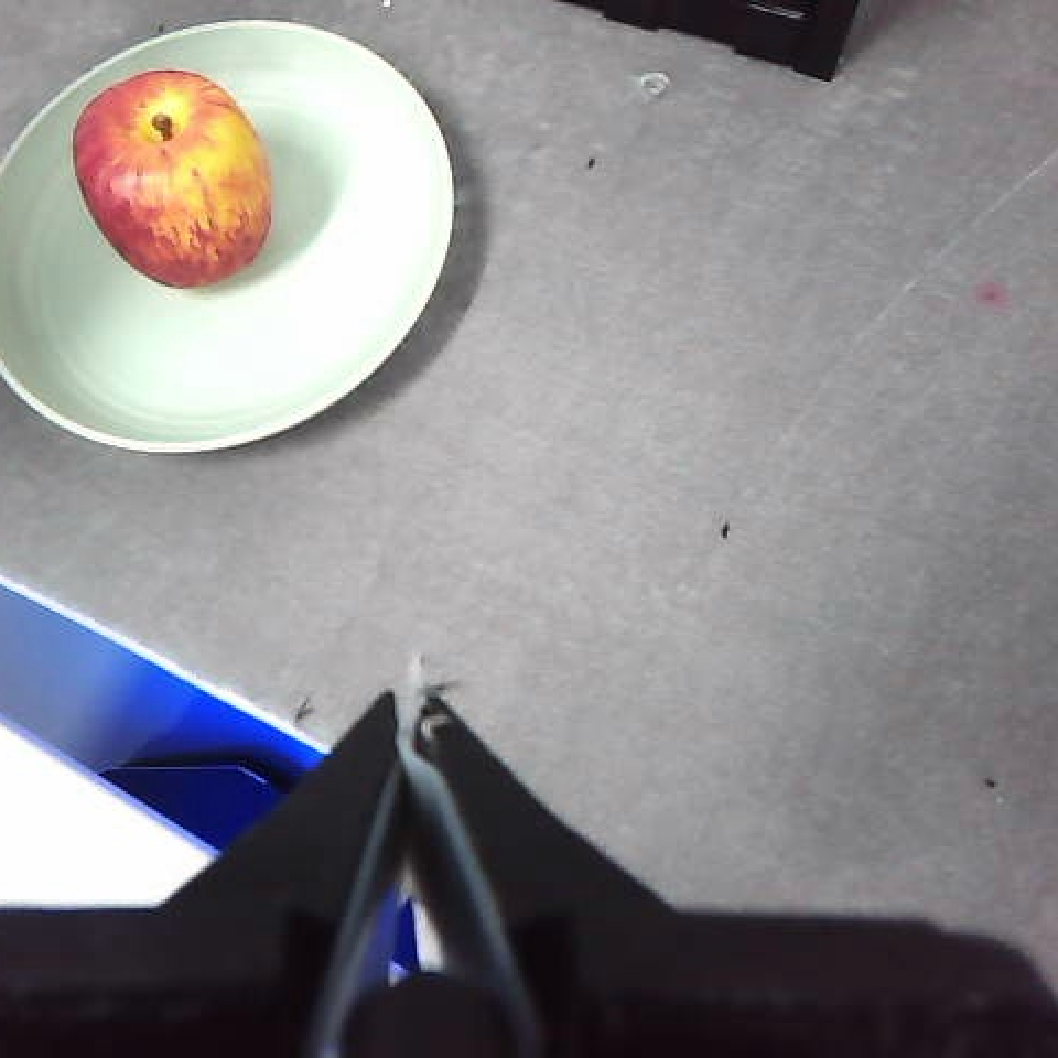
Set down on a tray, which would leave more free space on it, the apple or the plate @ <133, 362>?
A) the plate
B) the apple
B
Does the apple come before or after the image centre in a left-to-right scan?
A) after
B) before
B
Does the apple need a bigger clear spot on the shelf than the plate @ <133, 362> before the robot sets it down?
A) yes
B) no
B
